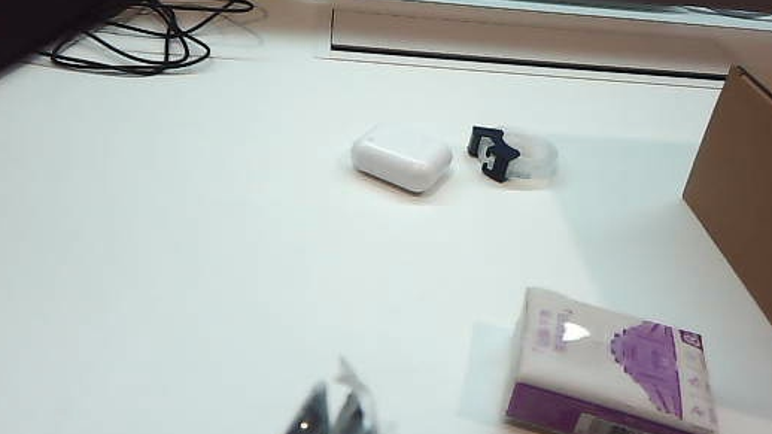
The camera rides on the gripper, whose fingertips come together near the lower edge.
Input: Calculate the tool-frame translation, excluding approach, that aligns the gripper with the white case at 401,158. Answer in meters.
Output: It's 0.007 meters right and 0.116 meters down.
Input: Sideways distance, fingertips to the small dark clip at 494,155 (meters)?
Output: Roughly 0.063 meters right.
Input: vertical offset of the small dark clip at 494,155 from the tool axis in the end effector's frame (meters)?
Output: Move 0.124 meters down.
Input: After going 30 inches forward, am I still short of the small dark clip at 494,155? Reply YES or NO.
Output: NO
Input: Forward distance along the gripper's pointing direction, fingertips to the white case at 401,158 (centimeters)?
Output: Looks like 27.6 centimeters.
